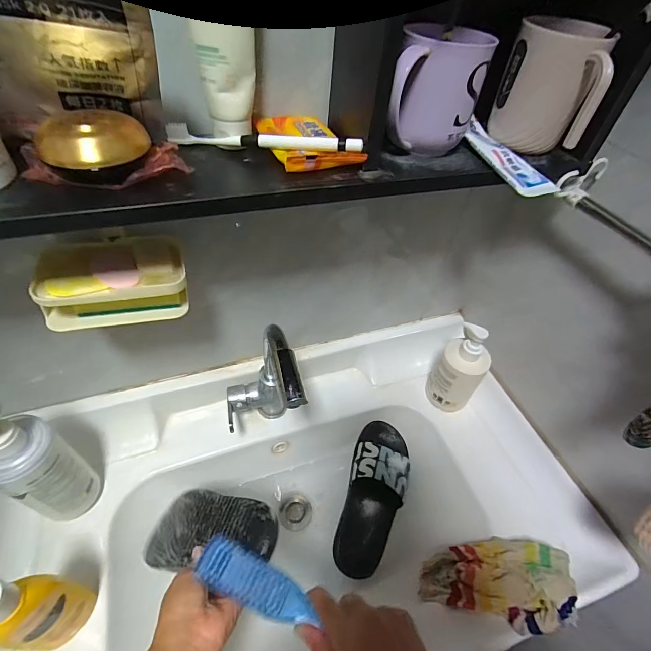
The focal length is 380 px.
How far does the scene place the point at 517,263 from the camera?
60.7 centimetres

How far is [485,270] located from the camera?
663mm

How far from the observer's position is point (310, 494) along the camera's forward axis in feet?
2.278

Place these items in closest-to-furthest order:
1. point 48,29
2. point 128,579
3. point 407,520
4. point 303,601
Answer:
point 48,29, point 303,601, point 128,579, point 407,520

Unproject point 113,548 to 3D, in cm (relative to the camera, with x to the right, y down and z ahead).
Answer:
(-29.6, 31.1, 52.5)

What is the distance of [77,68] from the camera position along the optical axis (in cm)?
29.1

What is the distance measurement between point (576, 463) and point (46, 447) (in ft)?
2.378

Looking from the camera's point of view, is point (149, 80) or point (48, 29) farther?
point (149, 80)

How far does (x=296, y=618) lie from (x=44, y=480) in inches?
13.19

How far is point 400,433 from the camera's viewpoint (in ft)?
2.288

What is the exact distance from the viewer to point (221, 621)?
1.165 feet

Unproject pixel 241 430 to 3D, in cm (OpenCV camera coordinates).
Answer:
(-14.5, 18.1, 65.2)

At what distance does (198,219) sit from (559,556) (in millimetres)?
640

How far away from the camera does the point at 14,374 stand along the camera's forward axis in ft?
1.756

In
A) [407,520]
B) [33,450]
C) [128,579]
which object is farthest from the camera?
[407,520]

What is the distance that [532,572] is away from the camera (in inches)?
18.96

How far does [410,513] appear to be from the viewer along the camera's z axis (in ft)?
2.138

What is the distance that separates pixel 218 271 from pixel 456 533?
54.9cm

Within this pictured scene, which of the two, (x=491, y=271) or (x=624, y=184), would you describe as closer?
(x=624, y=184)

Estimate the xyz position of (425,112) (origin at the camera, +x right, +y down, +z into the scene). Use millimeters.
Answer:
(91, -196, 346)

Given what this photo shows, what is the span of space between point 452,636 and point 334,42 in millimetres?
697

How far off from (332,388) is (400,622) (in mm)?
411

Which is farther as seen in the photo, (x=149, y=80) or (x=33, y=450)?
(x=33, y=450)
